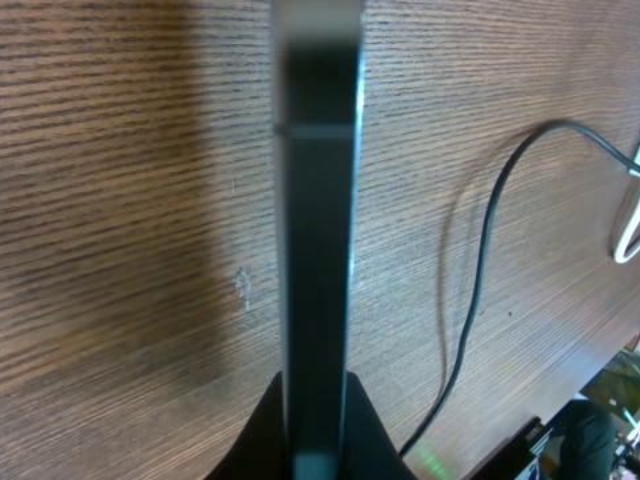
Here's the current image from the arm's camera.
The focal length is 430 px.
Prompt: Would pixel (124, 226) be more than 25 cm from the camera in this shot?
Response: Nope

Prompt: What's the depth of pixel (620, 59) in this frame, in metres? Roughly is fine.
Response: 0.25 m

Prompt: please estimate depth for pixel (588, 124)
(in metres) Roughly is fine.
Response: 0.26 m

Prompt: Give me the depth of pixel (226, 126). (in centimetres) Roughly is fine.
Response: 12 cm

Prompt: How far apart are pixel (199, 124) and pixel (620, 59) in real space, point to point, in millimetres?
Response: 262 mm

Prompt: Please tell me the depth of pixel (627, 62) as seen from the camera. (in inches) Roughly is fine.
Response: 10 in

